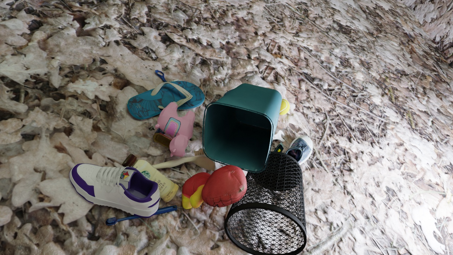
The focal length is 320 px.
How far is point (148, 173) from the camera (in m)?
0.856
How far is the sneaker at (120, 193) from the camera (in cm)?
81.7
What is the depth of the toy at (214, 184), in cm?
87.6
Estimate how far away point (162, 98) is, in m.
1.068
